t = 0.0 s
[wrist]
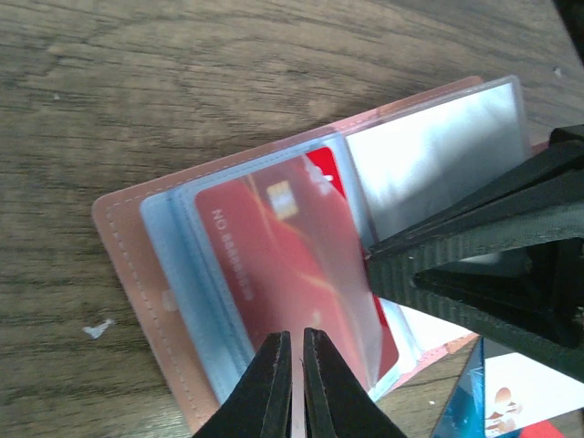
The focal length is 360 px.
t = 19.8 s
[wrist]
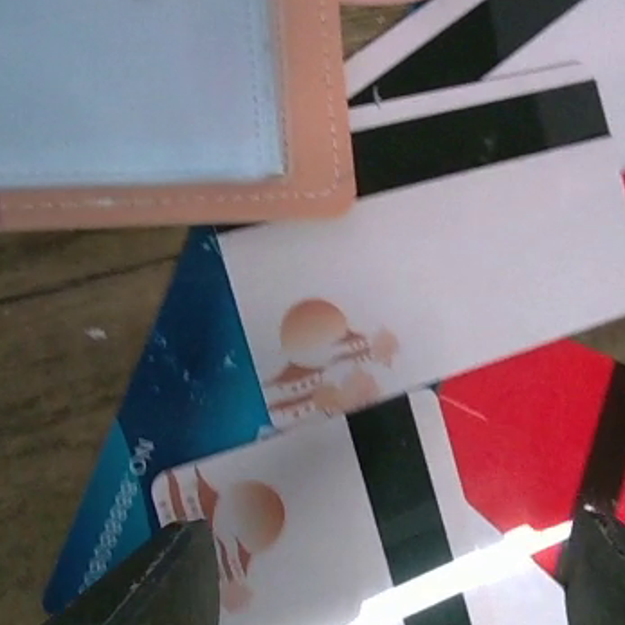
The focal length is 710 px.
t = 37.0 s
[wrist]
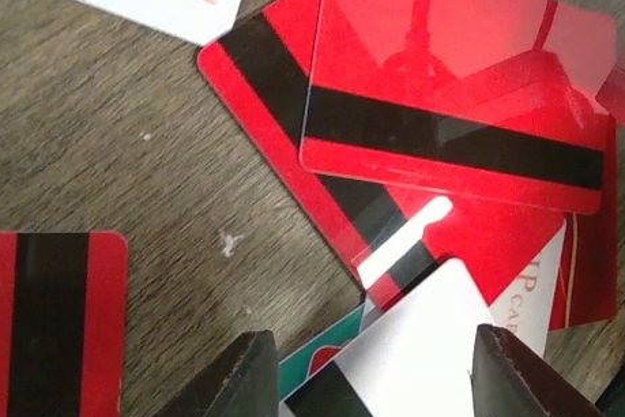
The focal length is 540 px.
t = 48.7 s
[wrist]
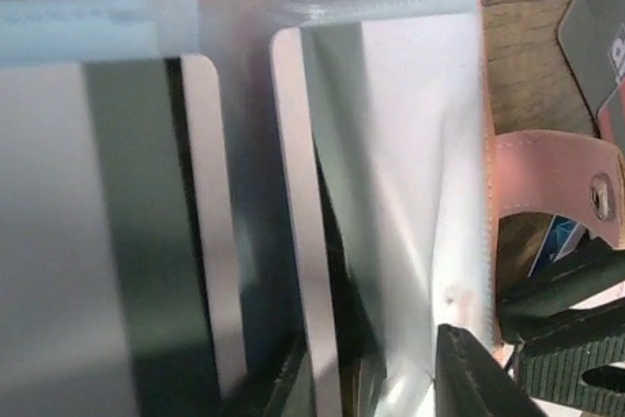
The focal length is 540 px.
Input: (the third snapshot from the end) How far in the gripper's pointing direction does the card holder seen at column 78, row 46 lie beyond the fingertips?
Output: 0.047 metres.
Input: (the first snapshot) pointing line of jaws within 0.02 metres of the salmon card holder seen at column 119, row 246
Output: Nope.
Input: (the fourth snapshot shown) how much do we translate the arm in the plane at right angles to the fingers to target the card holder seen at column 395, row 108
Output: Right by 0.004 metres; up by 0.039 metres.
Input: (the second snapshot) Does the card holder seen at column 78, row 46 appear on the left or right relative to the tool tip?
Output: Left.
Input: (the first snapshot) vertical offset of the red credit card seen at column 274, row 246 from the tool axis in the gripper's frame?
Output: Up by 0.020 metres.
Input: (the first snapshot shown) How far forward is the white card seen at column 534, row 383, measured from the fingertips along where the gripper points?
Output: 0.056 metres.
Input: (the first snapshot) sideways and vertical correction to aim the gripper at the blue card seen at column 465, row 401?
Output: Right by 0.076 metres; down by 0.069 metres.
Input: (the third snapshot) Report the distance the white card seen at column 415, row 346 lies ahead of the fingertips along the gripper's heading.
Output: 0.021 metres.
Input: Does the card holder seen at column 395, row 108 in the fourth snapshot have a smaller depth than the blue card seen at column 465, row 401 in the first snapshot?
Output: Yep.
